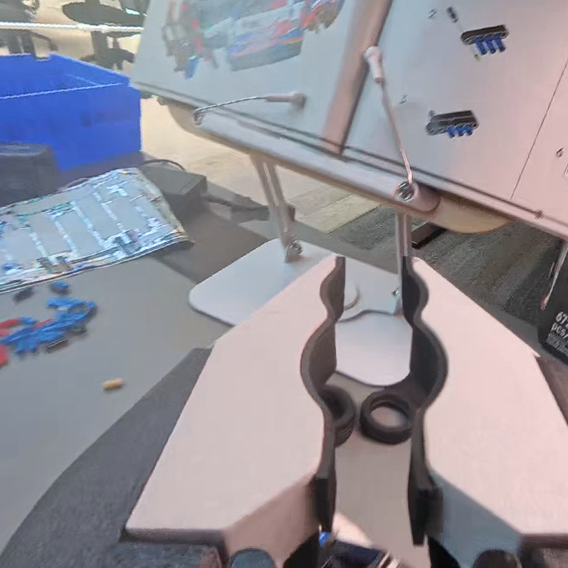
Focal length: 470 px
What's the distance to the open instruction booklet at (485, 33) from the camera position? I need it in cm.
26.4
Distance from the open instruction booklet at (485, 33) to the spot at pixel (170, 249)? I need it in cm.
39.0
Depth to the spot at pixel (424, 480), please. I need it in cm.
6.9
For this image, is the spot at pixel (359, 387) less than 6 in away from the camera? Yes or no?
No
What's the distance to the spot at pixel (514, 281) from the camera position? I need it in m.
1.789
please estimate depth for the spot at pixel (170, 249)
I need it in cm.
55.6
